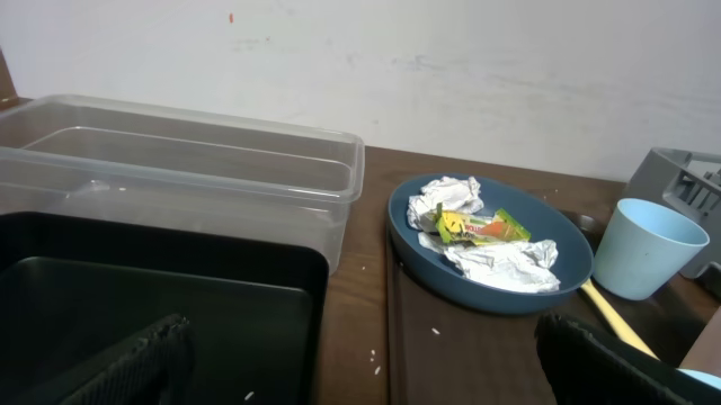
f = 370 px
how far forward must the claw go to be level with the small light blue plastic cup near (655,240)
208 millimeters
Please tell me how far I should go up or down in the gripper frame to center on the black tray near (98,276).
Down by 117 millimeters
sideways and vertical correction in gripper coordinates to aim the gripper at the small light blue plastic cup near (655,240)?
Right by 264 millimeters, down by 102 millimeters
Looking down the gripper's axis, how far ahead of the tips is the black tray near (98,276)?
175 millimeters
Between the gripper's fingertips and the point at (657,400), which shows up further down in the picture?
The point at (657,400)
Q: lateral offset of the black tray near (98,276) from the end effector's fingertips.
Left by 222 millimeters
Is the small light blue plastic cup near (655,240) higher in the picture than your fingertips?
Yes
